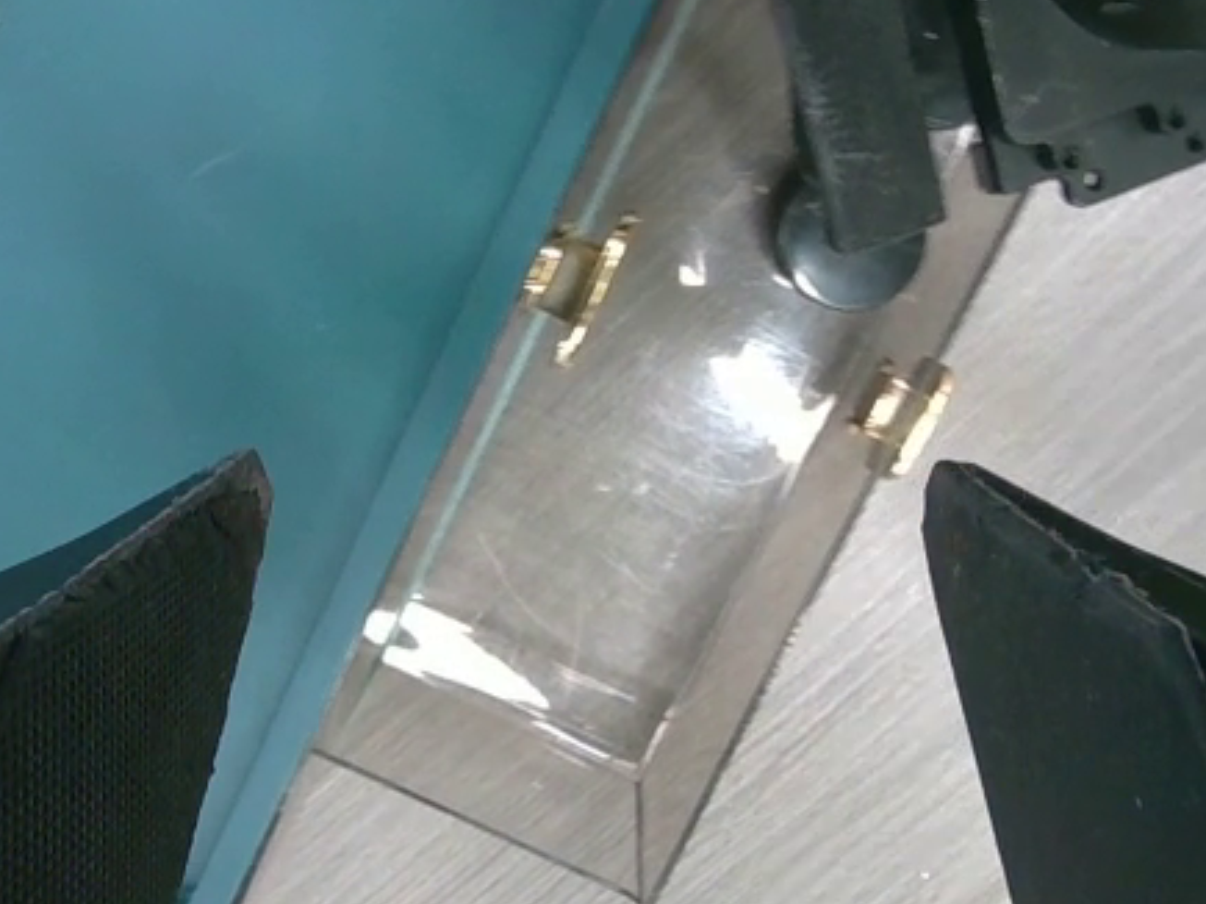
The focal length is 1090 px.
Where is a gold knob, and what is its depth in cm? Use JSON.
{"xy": [902, 414], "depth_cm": 35.3}
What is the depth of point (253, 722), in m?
0.221
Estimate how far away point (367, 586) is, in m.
0.215
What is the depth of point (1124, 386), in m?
0.368
